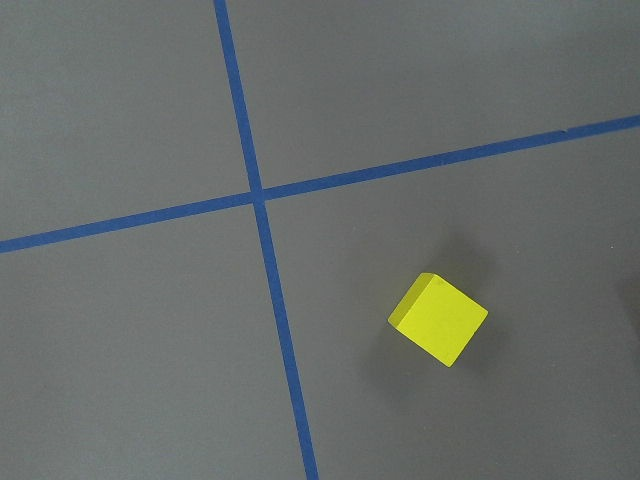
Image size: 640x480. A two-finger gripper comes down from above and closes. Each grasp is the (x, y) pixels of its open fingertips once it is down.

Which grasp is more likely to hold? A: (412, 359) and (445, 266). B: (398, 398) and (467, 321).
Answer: A

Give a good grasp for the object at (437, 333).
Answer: [[396, 356], [469, 273]]

